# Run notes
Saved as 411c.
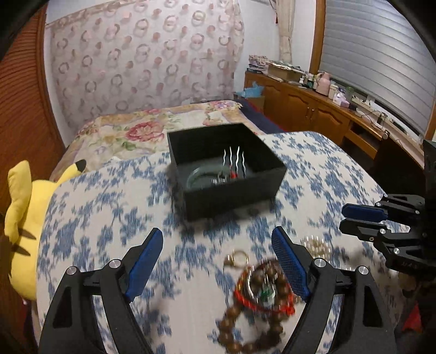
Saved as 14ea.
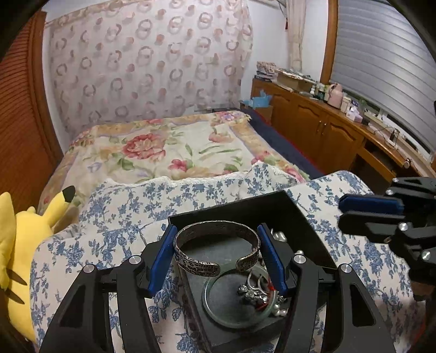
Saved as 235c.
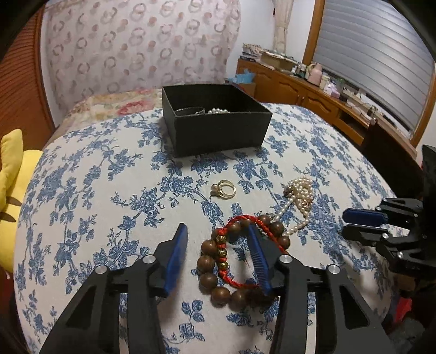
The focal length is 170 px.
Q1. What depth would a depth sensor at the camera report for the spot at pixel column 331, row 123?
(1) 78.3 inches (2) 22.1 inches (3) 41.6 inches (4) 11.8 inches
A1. 3

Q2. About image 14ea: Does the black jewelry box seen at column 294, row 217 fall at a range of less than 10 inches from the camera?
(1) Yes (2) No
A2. 1

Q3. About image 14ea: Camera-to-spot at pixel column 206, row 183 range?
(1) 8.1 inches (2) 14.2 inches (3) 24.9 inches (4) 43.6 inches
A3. 3

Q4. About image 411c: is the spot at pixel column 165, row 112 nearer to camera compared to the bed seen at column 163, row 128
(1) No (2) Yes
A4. 1

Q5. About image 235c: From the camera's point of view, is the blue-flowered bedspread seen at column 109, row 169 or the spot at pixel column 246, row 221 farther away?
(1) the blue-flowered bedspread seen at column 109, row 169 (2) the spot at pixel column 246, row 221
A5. 1

